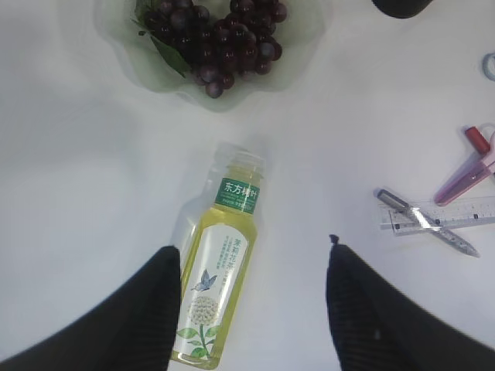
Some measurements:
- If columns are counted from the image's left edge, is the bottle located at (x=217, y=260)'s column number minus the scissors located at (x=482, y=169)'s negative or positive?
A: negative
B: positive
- A
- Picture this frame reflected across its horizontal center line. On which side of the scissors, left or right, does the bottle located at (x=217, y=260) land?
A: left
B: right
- A
